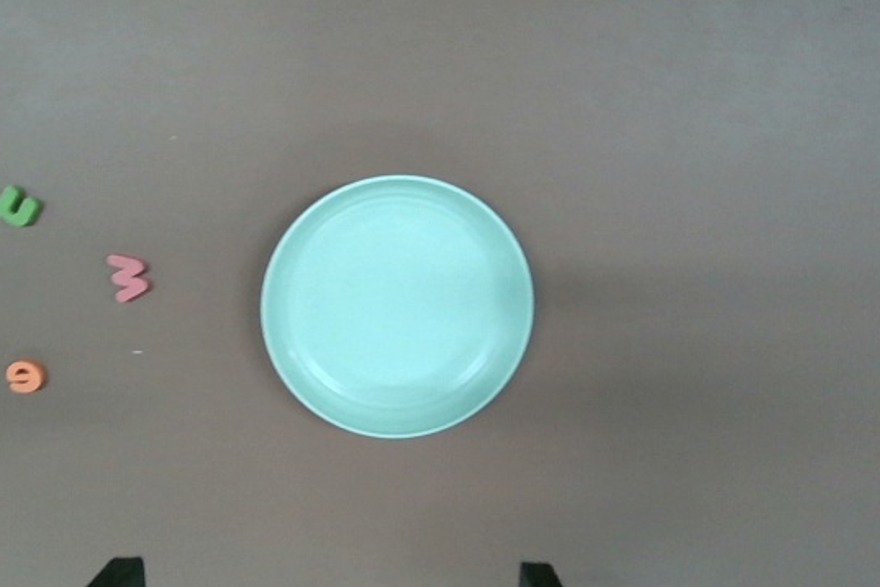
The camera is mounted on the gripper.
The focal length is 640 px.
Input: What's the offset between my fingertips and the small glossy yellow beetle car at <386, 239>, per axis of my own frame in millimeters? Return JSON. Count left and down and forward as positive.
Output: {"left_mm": null, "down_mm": null, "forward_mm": null}
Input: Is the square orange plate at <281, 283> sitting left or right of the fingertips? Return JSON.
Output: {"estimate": null}
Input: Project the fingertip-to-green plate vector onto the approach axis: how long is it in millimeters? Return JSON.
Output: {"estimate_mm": 328}
